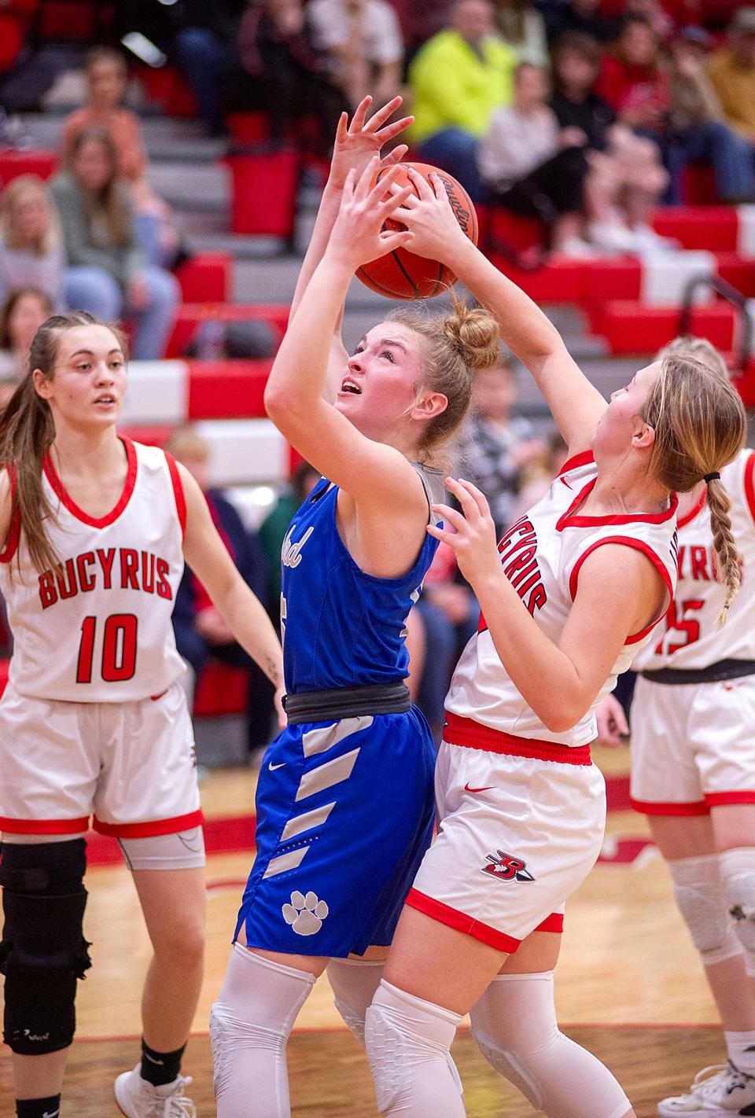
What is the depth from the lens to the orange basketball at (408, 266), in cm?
598.0
